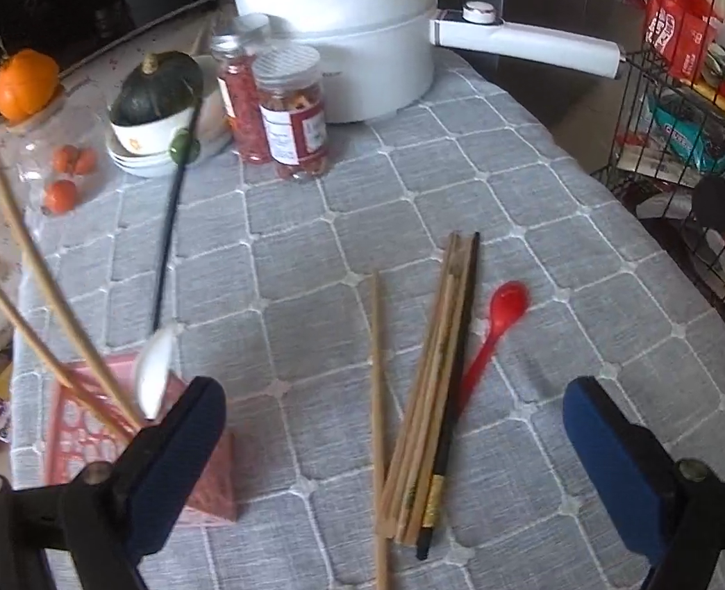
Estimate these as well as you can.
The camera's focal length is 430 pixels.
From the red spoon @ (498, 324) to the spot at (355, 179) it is 19.5 cm.
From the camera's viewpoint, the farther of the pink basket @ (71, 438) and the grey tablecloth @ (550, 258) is the grey tablecloth.
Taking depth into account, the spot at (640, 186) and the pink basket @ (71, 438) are 62.5 cm apart.
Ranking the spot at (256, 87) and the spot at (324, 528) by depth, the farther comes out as the spot at (256, 87).
